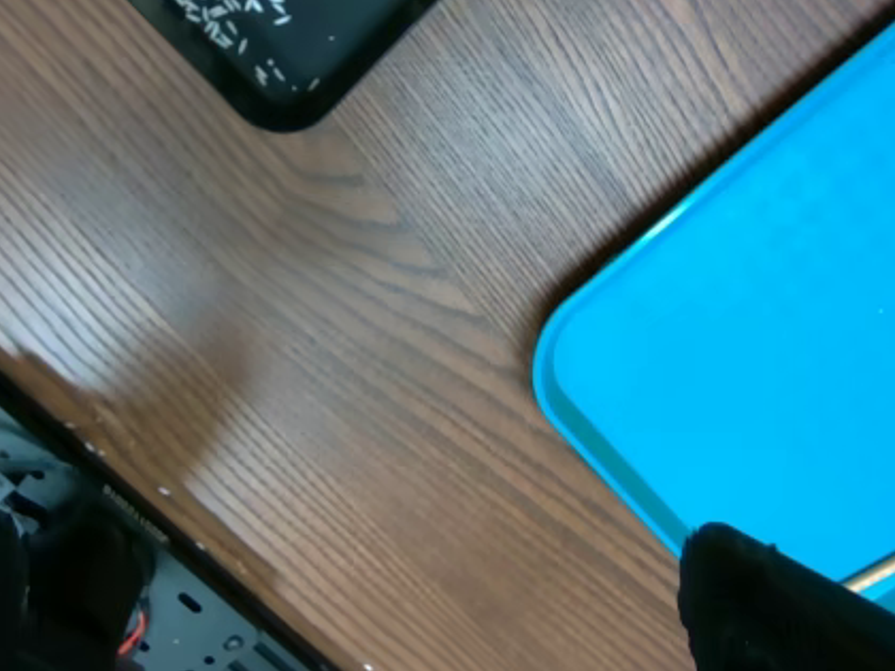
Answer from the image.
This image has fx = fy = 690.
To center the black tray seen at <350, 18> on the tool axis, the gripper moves 0.3 cm left and 5.3 cm up.
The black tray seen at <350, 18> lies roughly 26.2 cm from the fingertips.
